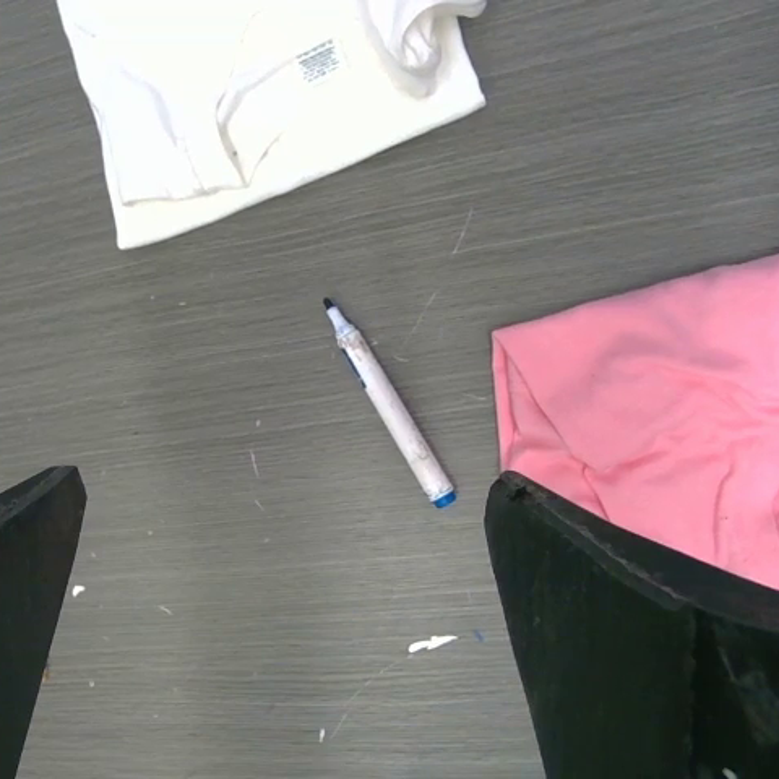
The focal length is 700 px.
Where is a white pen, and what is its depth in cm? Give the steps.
Location: (435, 486)
Edges: (325, 299), (448, 504)
Size in the image = √((448 − 325)² + (504 − 299)²) = 239 px
Physical size ≈ 13.8 cm
Distance = focal length × physical size ÷ size in the image = 700 × 13.8 ÷ 239 = 40.4 cm
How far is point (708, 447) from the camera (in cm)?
35.3
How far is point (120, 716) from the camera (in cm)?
46.4
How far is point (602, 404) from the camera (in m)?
0.364
